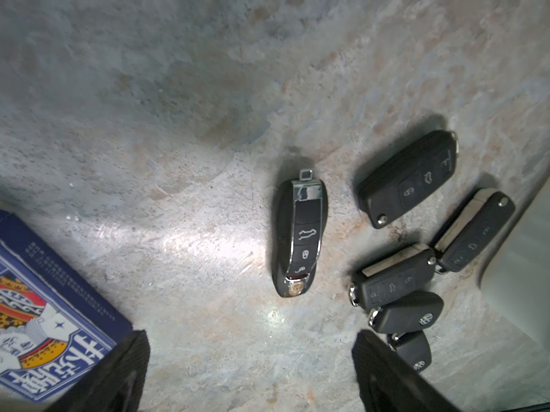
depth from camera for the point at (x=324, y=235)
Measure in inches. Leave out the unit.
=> 6.4
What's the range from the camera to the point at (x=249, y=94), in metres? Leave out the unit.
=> 0.112
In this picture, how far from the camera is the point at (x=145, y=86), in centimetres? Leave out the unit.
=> 9.6
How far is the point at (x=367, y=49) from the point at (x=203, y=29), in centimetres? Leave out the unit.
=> 8.2
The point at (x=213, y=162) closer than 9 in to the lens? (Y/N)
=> Y.
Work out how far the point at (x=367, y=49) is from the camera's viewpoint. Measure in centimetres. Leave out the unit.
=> 12.4
